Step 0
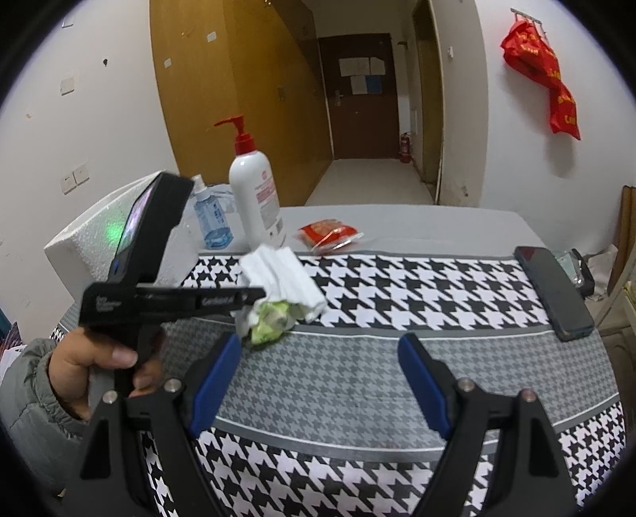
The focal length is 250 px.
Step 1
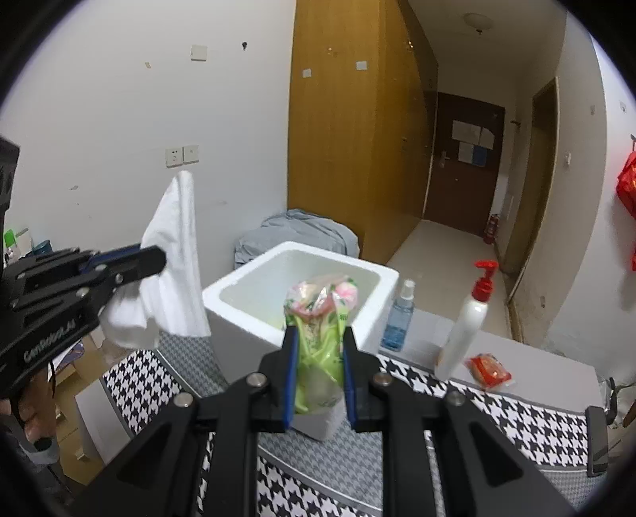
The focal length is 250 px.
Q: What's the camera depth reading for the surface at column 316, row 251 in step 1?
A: 33.5 cm
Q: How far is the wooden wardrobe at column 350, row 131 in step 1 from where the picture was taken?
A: 118.9 cm
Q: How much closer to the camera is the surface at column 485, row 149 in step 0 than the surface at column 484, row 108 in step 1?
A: 136.9 cm
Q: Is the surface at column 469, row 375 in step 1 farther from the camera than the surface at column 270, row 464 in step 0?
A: yes
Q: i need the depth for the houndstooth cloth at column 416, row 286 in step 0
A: 25.8 cm
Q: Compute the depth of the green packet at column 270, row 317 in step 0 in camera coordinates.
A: 21.6 cm
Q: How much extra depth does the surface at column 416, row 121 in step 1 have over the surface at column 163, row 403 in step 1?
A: 157.8 cm
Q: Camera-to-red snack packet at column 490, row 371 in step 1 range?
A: 30.0 cm
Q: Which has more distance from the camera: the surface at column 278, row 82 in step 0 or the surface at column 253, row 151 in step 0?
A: the surface at column 278, row 82 in step 0
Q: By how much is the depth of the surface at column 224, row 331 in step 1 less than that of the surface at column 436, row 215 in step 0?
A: 15.8 cm
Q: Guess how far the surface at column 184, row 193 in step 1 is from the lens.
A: 14.4 cm
